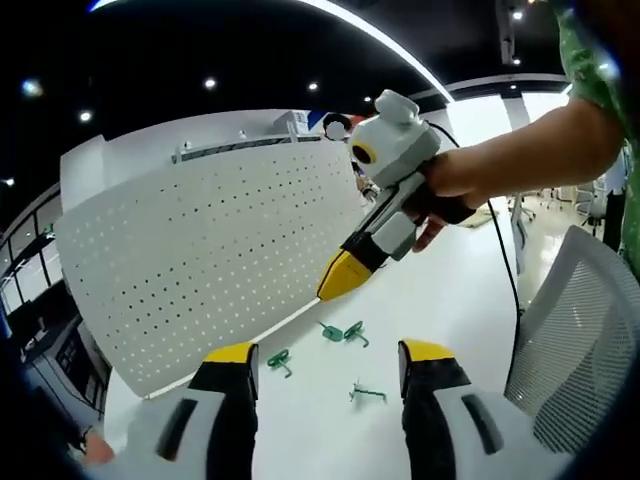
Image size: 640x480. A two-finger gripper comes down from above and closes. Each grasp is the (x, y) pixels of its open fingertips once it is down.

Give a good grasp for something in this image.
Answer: [[343, 328], [363, 339]]

